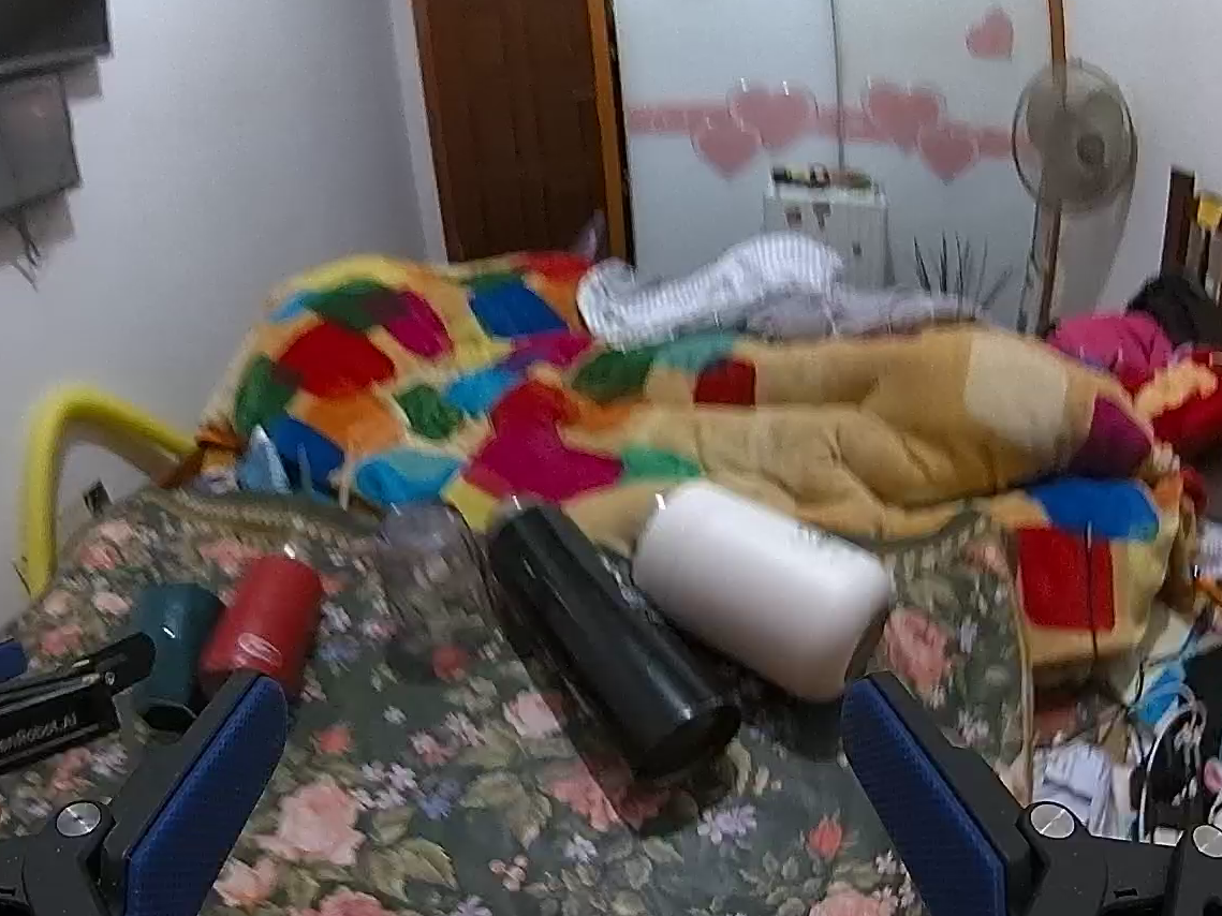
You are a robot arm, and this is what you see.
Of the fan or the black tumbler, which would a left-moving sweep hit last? The black tumbler.
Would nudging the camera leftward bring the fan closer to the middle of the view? No.
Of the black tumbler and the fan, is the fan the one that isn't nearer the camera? Yes.
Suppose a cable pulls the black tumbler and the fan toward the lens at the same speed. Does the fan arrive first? No.
